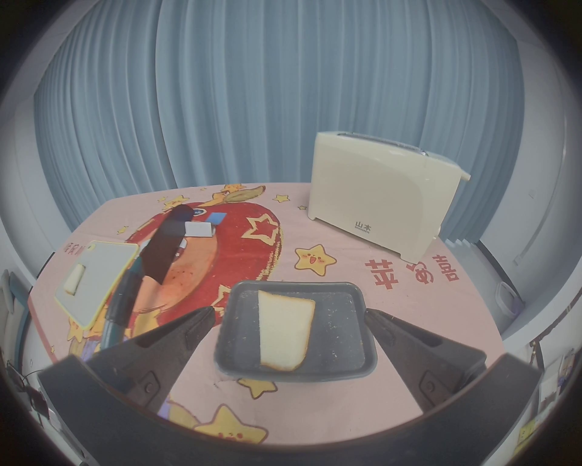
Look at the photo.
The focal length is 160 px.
How far is point column 339, row 260 from where the picture was taken? Answer: 9.1 inches.
Which is closer to where the photo was taken from, point column 357, row 272 or point column 242, row 221? Answer: Point column 357, row 272.
Camera-to-point column 292, row 133 range? Answer: 30.6 inches.
How far from the camera would you say point column 157, row 320 is? Answer: 5.8 inches.
Has point column 220, row 268 got more than 10 inches of space between it and the camera? Write 1 for yes and 0 for no. Answer: 0
